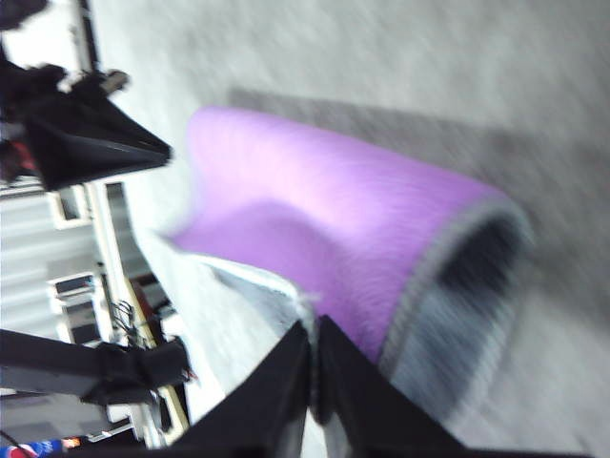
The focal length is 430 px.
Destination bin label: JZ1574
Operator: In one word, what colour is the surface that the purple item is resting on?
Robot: Gray
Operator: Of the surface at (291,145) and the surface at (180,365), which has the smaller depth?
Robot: surface at (291,145)
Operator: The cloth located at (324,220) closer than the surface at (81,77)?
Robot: Yes
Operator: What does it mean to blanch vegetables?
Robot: Boil briefly, then cool in ice water
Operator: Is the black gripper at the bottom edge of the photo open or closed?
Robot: Closed, or nearly so
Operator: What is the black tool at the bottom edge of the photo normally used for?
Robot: It is used to grasp and pick up objects.
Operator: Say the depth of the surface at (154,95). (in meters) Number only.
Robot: 0.496
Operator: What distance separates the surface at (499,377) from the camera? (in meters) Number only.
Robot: 0.139
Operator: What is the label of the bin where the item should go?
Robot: JZ1574
